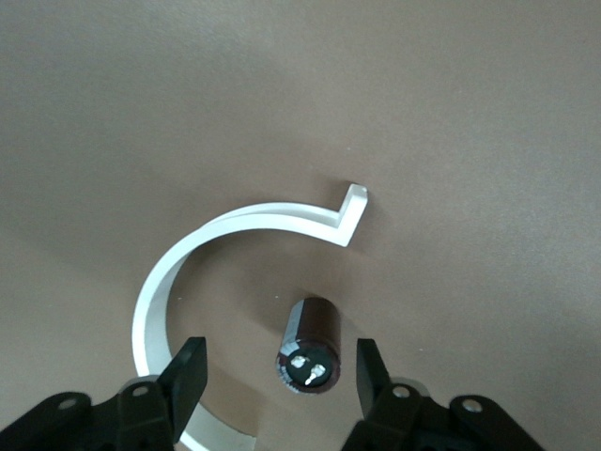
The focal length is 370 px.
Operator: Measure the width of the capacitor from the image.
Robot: Looks like 25 mm.
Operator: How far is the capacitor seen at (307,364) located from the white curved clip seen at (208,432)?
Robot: That's roughly 106 mm.
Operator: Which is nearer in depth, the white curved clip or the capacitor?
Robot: The closer one is the capacitor.
